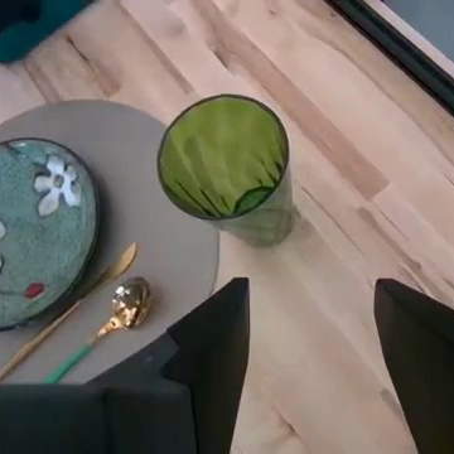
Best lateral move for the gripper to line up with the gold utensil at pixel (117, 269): left.
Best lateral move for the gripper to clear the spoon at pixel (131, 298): right.
